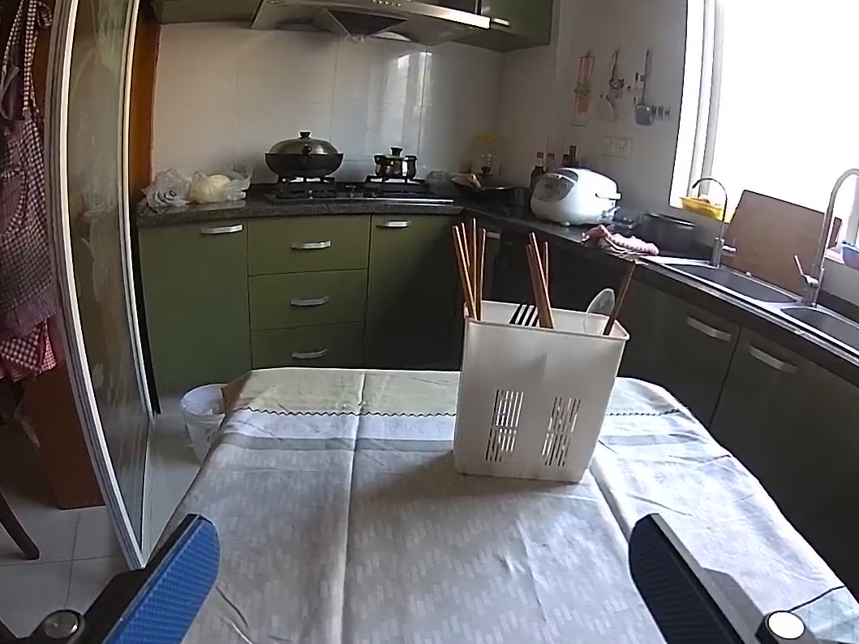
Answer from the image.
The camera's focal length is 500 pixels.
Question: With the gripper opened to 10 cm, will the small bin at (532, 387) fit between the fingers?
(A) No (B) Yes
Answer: A

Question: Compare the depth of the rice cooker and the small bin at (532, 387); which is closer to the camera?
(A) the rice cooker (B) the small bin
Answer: B

